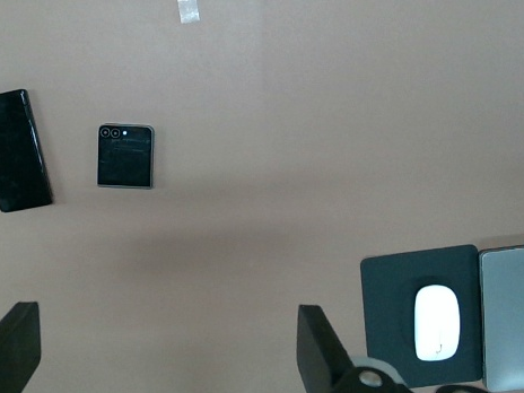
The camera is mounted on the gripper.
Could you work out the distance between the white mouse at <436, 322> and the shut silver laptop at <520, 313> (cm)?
11.7
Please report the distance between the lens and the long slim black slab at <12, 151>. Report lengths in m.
0.577
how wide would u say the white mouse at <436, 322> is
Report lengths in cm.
6.0
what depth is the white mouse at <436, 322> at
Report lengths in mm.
596
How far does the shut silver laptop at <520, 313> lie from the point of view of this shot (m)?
0.598
